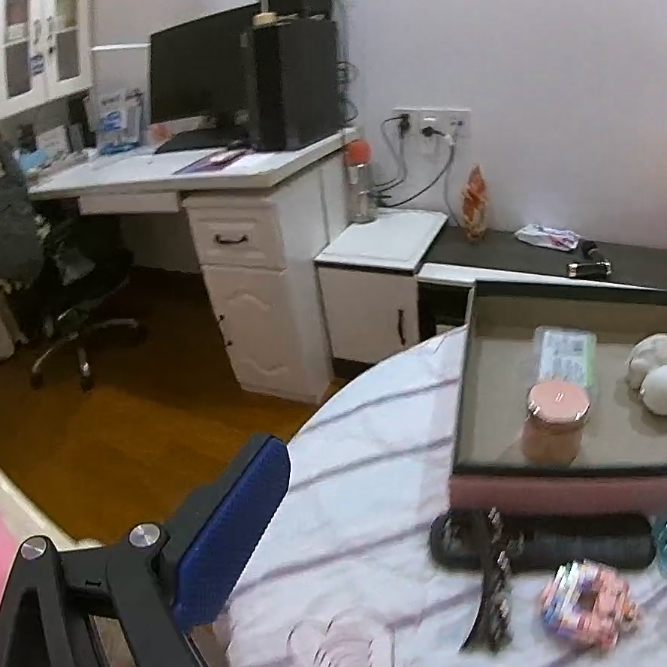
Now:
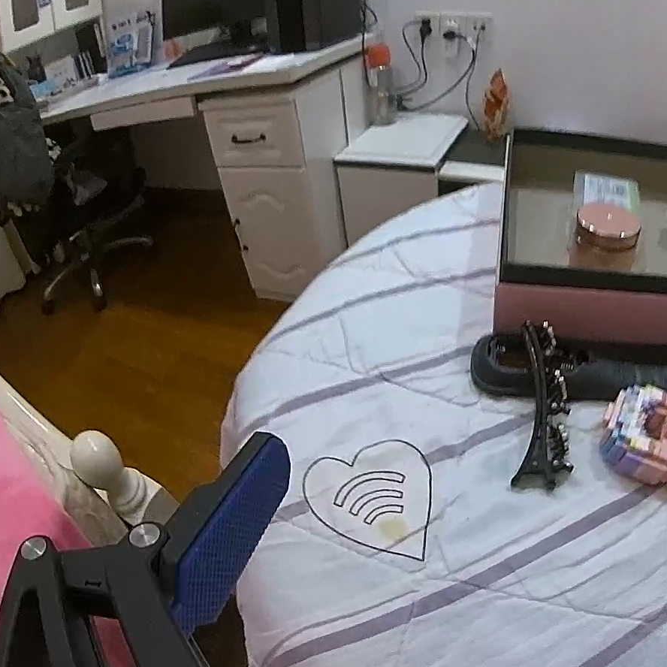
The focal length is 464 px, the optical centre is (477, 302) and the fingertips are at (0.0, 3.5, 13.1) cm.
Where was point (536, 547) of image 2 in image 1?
out of view
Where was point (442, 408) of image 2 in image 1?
[401, 584]
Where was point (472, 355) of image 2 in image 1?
[430, 532]
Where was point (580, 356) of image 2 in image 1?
[526, 535]
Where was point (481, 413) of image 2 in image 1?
[436, 587]
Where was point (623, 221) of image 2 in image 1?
[572, 400]
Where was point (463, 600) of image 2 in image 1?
out of view
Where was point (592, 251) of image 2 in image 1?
[542, 434]
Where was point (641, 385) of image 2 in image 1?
[579, 561]
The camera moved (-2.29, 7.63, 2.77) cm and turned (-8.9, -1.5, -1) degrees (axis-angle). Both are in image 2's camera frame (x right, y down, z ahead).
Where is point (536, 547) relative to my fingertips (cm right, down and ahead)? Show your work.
Match in image 1: out of view, so can't triangulate
Depth ≈ 18.8 cm
Right of the camera ≈ 2.7 cm
Down from the camera ≈ 11.1 cm
From the fingertips = (right, down, depth) - fingertips = (2.7, 11.1, 18.8) - (0.0, 3.5, 13.1) = (2.7, 7.6, 5.7) cm
Between the fingers? no
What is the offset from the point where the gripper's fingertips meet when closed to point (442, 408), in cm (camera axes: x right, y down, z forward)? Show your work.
Match in image 1: (401, 584)
Lens distortion: too large to triangulate
Depth ≈ 24.9 cm
Right of the camera = (x - centre x) × depth / focal length = (442 - 477) × 24.9 / 464 = -1.9 cm
Down from the camera = (y - centre y) × depth / focal length = (408 - 302) × 24.9 / 464 = 5.7 cm
From the fingertips = (right, down, depth) - fingertips = (-1.9, 5.7, 24.9) - (0.0, 3.5, 13.1) = (-1.9, 2.2, 11.8) cm
Between the fingers? no
